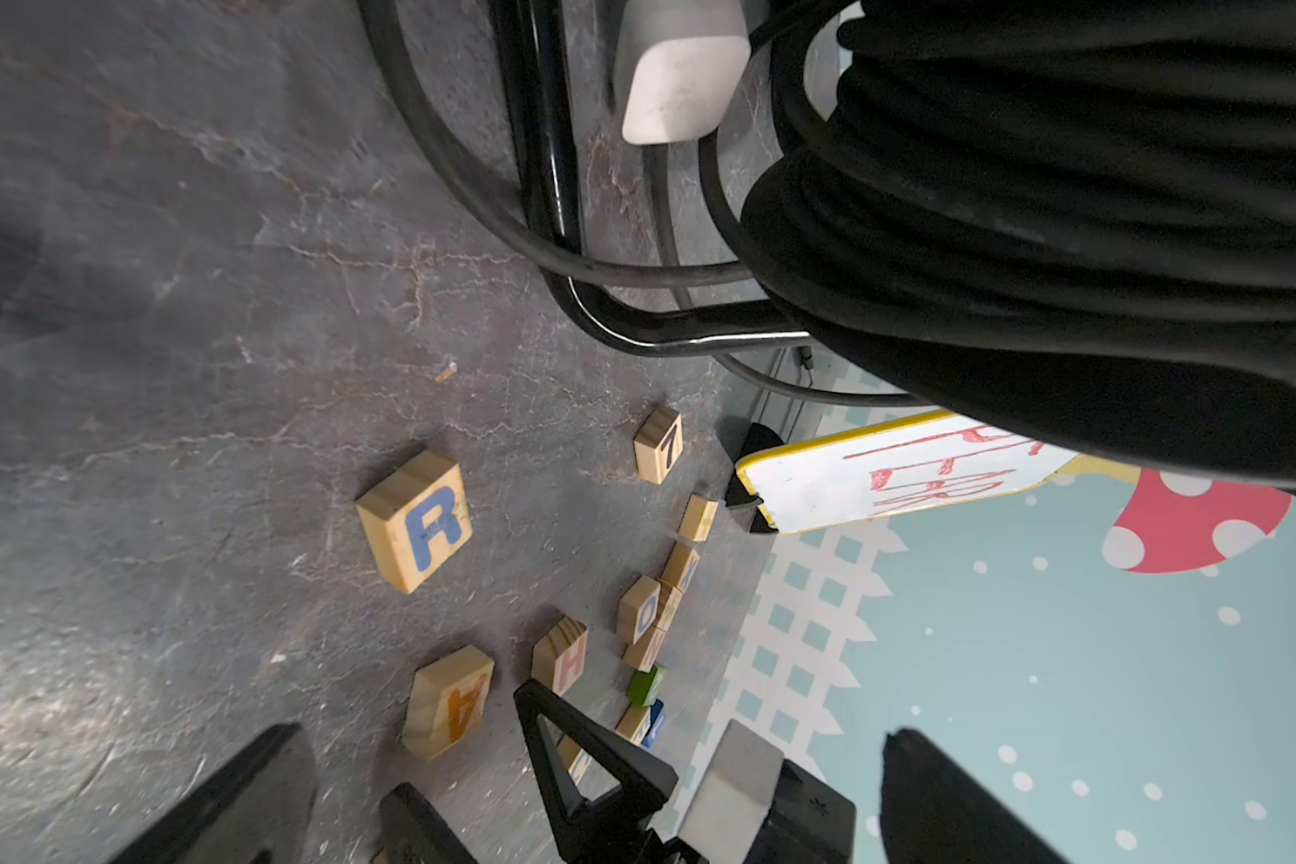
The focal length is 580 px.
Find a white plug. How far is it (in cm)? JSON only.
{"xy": [685, 51], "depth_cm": 17.5}
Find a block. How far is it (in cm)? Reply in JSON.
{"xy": [412, 513], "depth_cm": 17.0}
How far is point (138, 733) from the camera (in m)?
0.136
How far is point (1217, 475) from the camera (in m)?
0.119
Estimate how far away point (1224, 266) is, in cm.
10.9
